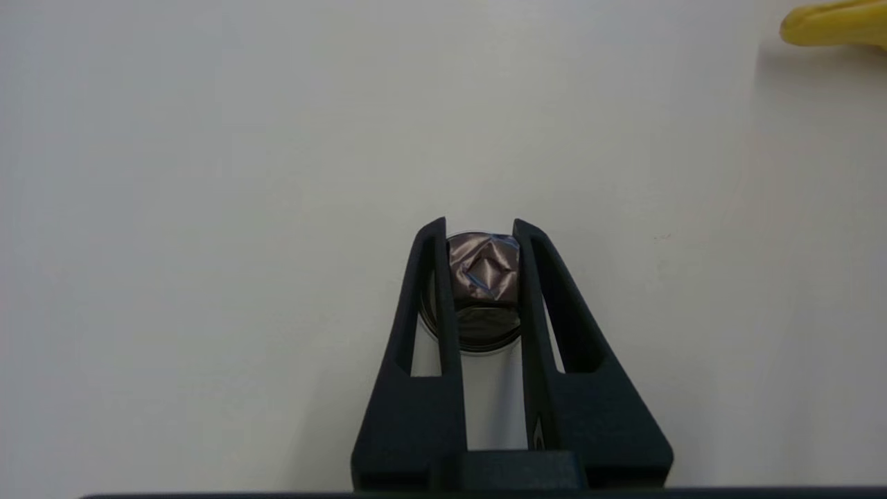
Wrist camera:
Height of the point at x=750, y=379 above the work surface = 0.0 centimetres
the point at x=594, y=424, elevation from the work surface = 6.4 centimetres
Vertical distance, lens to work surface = 13.7 centimetres
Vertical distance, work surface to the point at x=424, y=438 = 6.4 centimetres
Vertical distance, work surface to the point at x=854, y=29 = 2.1 centimetres
